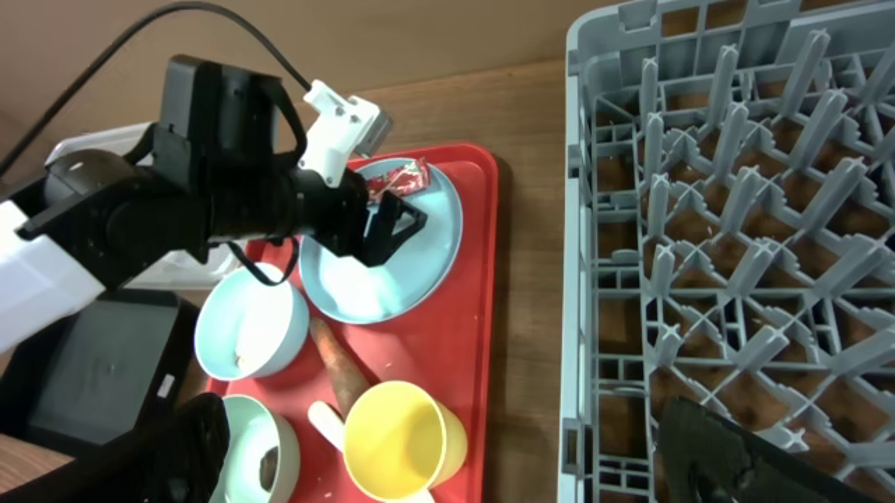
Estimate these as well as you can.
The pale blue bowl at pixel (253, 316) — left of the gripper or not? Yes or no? Yes
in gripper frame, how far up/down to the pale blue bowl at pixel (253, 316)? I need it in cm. down 19.1
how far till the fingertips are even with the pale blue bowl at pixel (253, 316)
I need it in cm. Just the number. 33.3
